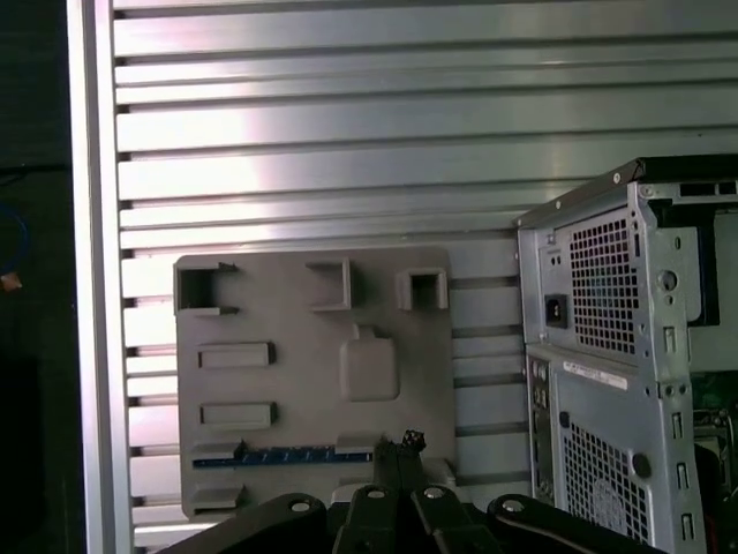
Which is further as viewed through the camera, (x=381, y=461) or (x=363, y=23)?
(x=363, y=23)

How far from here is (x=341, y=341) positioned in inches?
14.20

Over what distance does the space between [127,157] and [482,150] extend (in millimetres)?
290

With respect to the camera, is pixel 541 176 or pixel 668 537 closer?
pixel 668 537

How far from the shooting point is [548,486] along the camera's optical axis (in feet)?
1.07

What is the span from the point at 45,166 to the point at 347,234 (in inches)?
45.72

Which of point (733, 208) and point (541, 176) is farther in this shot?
point (541, 176)

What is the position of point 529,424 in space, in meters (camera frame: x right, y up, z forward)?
(0.129, -0.112, 0.361)

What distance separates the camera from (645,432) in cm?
21.2

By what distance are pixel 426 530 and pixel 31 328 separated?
4.429 ft

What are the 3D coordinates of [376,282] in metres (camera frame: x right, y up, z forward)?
(0.007, 0.001, 0.363)

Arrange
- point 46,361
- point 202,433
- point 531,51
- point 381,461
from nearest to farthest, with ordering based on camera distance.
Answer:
point 381,461 → point 202,433 → point 531,51 → point 46,361

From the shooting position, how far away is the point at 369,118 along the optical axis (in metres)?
0.37

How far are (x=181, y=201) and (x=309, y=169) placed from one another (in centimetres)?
10.7

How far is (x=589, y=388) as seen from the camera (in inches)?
10.33

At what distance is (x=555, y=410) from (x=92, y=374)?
35.0cm

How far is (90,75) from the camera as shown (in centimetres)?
36.9

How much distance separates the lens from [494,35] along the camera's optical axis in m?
0.38

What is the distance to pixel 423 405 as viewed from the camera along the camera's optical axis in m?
0.36

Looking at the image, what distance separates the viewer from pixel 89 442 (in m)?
0.36

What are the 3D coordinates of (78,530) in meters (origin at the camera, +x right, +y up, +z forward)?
(-0.728, -0.623, 1.139)

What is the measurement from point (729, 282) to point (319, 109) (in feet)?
0.98

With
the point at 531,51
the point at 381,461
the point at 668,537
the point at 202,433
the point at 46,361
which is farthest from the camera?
the point at 46,361
